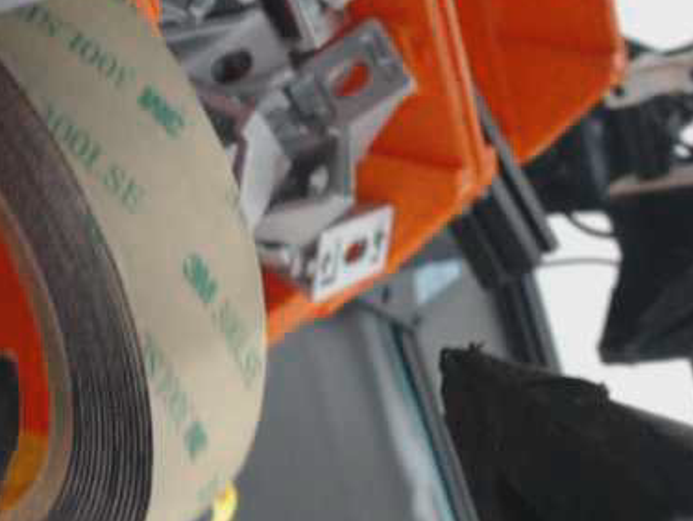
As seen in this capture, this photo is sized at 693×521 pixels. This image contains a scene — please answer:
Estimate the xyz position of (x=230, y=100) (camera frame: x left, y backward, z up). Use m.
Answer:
(0.024, -0.246, 0.033)

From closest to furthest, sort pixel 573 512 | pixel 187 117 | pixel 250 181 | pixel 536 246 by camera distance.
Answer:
pixel 573 512, pixel 187 117, pixel 250 181, pixel 536 246

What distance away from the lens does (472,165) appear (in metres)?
0.30

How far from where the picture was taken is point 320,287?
298 millimetres

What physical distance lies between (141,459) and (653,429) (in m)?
0.07

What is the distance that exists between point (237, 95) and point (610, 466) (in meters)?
0.18

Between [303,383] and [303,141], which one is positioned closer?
[303,141]

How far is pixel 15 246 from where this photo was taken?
5.81 inches

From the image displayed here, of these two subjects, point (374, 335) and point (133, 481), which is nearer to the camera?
point (133, 481)

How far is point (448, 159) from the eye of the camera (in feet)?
0.98

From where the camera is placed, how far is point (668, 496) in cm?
10.1

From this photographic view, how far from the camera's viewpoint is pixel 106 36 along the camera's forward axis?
14.7cm

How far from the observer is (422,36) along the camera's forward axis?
11.31 inches

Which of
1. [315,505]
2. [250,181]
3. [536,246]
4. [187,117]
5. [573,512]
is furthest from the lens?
[315,505]

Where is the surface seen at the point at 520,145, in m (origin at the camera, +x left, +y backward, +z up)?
(-0.057, -0.398, 0.038)

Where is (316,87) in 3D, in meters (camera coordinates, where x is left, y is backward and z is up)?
(0.007, -0.278, 0.040)

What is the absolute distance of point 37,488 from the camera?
16.8 cm

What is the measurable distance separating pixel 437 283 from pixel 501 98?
1.305 feet

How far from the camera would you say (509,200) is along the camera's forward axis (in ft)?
1.13

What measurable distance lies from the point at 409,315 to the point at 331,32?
49.5cm

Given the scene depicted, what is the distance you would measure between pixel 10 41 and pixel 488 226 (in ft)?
0.73

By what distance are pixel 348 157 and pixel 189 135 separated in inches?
4.72
